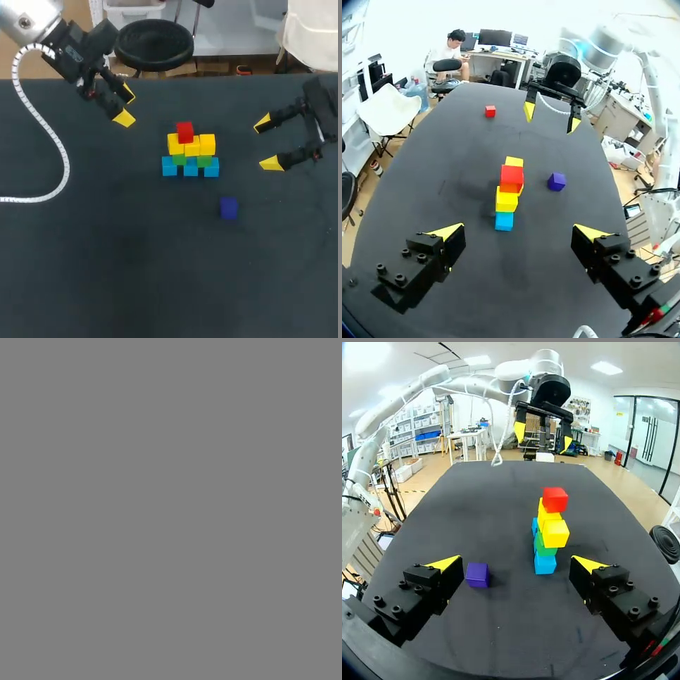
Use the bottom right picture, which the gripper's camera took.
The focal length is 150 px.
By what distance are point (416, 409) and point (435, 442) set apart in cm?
137.7

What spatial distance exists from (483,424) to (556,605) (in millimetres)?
3584

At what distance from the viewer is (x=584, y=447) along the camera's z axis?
378.2cm

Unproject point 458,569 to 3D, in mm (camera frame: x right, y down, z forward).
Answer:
(-41, 44, 102)

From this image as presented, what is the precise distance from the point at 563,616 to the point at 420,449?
5155 mm

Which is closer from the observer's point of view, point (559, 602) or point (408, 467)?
point (559, 602)

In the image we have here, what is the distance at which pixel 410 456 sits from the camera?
12.828 ft

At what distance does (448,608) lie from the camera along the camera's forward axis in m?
0.177

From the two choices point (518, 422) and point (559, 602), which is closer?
point (559, 602)

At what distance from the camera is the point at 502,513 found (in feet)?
1.221

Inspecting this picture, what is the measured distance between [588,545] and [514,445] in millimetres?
4078

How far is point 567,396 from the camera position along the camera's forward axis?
8.76 inches

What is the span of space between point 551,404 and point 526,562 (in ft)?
1.101

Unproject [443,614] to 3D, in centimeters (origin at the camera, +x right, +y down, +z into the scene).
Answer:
(-10.4, 15.4, 16.6)

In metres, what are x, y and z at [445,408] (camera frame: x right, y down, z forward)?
(-1.948, -2.882, 3.204)

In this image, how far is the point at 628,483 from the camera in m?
2.426

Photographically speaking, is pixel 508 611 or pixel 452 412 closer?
pixel 508 611

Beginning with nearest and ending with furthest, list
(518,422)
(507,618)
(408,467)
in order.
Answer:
(507,618) < (518,422) < (408,467)

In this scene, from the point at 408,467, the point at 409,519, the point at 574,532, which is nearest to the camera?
the point at 574,532

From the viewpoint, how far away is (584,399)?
122.98 inches

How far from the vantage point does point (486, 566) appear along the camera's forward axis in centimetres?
21.3

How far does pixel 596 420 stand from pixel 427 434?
5242mm

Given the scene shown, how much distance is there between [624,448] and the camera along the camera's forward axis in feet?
10.521
